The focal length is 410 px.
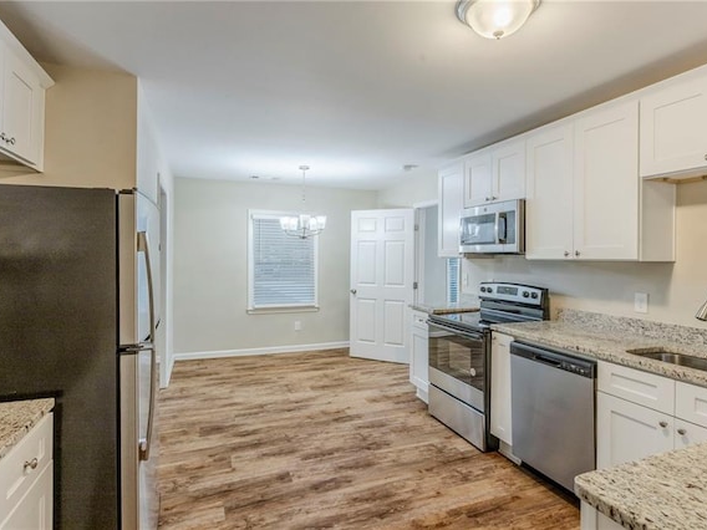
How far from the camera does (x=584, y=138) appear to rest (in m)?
2.55

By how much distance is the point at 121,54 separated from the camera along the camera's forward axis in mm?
2136

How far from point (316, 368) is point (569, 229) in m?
3.53

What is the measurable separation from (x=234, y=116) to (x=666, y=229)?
2.93 meters

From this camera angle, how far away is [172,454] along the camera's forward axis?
297 centimetres

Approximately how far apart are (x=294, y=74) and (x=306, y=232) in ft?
12.7

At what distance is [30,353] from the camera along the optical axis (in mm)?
1601

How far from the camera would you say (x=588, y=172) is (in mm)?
2526

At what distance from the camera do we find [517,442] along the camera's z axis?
8.82 feet

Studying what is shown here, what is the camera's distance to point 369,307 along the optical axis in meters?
5.73

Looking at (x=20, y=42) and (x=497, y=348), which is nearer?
(x=20, y=42)

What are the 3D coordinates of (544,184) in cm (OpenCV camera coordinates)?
(136, -57, 286)

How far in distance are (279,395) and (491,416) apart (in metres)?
2.20

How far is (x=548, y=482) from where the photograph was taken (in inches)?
100

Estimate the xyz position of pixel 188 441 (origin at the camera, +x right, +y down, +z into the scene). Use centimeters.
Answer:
(-127, 136, 319)

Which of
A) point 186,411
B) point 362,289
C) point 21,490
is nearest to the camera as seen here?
point 21,490

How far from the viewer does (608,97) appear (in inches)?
101

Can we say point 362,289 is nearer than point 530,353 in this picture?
No

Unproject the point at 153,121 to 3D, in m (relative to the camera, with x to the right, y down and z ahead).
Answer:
(-1.51, -1.09, 3.14)

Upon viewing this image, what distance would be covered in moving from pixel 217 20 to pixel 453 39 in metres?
1.07

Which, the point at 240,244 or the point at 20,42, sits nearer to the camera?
the point at 20,42

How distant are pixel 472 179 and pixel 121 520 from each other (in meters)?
3.30

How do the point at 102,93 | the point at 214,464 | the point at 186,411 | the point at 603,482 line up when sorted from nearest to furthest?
the point at 603,482 → the point at 102,93 → the point at 214,464 → the point at 186,411
